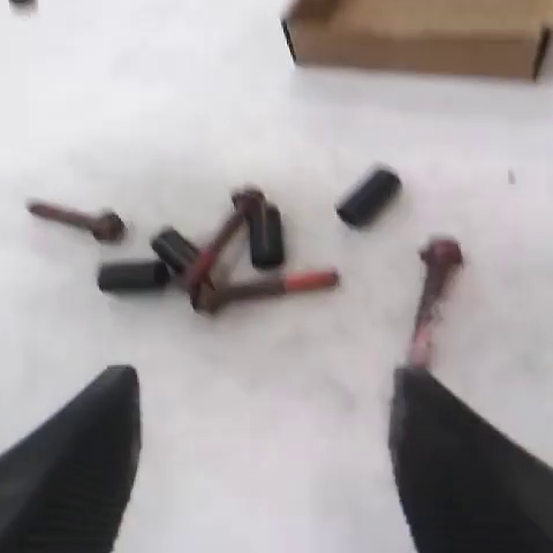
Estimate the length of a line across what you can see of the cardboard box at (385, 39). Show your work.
Actual span ≈ 15.2 cm
Edge pixels: (287, 39), (551, 39)
Apparent span = 551 - 287 = 264 px
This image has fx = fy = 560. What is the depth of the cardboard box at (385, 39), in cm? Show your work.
Depth = focal length · actual span / apparent span = 560 · 15.2 / 264 = 32.2 cm
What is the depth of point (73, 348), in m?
0.300
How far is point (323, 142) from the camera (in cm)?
33.4
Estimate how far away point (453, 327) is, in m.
0.254
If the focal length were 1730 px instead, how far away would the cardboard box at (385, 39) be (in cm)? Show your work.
Depth = focal length · actual span / apparent span = 1730 · 15.2 / 264 = 99.6 cm
